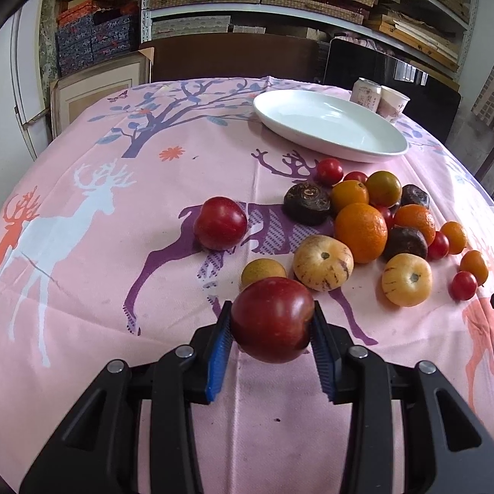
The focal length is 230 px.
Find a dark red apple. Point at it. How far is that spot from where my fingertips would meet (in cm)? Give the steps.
Where the fingertips would meet: at (270, 311), depth ≈ 13.1 cm
Dark red apple: at (273, 311), depth ≈ 9.2 cm
Forward = object depth - fingertip depth = 9.2 - 13.1 = -3.9 cm
Right of the fingertips ≈ 0.1 cm
Down from the fingertips ≈ -1.0 cm
Straight-line distance = sqrt(forward^2 + right^2 + down^2) = sqrt((-3.9)^2 + 0.1^2 + (-1.0)^2) = 4.0 cm
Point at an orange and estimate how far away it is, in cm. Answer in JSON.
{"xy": [361, 228], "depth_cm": 16.0}
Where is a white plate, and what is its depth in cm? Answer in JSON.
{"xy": [331, 125], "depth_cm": 35.0}
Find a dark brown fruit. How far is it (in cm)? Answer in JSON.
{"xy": [403, 239], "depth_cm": 16.6}
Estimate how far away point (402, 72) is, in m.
1.788
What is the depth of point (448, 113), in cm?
99.0
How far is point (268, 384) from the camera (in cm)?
12.3
